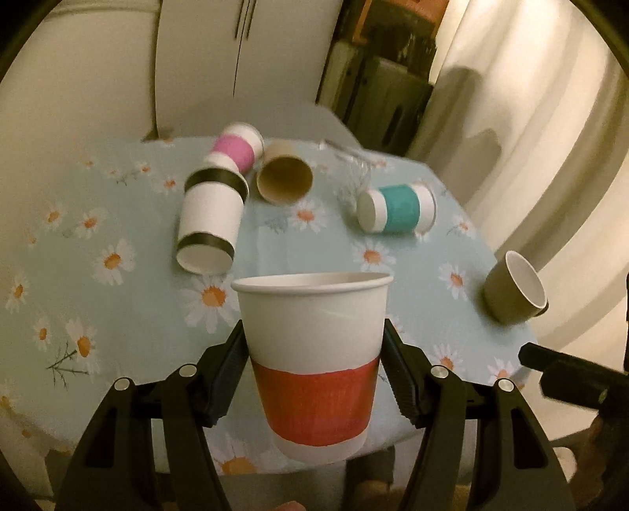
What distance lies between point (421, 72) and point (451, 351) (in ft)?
3.873

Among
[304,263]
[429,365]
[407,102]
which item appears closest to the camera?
[429,365]

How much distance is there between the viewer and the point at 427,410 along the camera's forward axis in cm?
6.2

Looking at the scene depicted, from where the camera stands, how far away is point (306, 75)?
1102 millimetres

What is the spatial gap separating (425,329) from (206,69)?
1529 millimetres

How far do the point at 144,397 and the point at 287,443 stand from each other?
6.9cm

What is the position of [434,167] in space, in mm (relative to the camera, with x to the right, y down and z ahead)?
(511, -411, 901)

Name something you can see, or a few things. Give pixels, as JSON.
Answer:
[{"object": "red band", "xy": [314, 377]}]

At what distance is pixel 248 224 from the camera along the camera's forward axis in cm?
27.6

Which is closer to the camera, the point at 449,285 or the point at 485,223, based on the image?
the point at 449,285

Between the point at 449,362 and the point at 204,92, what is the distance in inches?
62.30

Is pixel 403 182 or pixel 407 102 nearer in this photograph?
pixel 403 182

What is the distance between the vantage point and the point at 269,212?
29.7cm

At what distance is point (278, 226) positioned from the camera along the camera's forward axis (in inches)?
11.24

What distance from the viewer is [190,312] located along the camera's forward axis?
0.195m

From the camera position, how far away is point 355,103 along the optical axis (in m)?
0.932

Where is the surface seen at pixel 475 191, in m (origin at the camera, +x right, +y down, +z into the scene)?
(0.660, -0.297, 0.822)

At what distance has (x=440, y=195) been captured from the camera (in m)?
0.450
